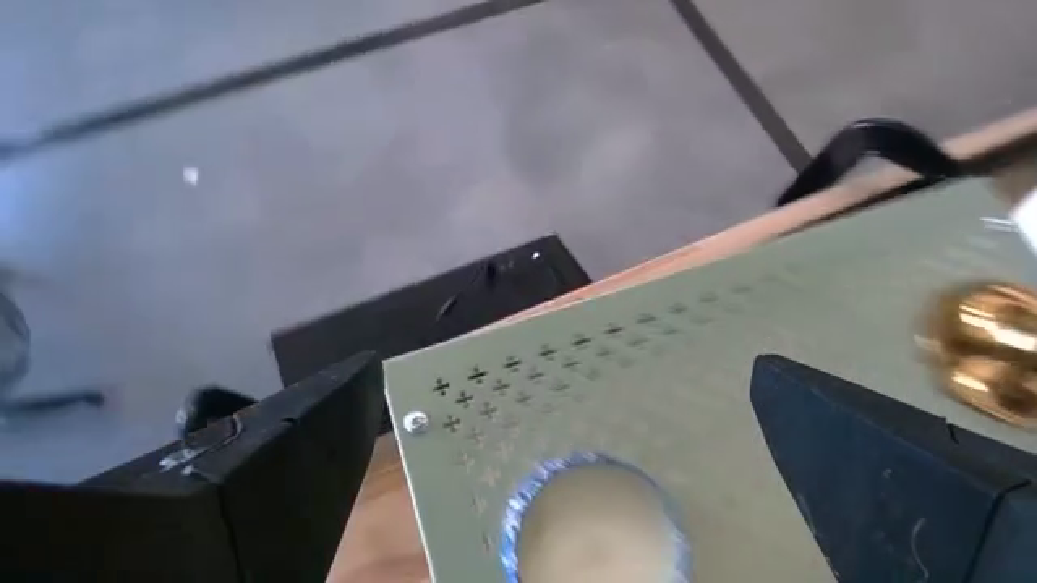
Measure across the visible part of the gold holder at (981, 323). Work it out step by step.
Actual size ≈ 5.7 cm
Opposite edges: (978, 282), (978, 408)
Size in the image = 408 - 282 = 126 px
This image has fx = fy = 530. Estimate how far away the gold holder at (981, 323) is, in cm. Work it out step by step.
Depth = focal length · actual size / size in the image = 530 · 5.7 / 126 = 24.0 cm
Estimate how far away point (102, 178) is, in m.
1.432
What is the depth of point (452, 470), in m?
0.212
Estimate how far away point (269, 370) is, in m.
1.234
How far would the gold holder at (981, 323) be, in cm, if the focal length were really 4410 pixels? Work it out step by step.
Depth = focal length · actual size / size in the image = 4410 · 5.7 / 126 = 199.5 cm
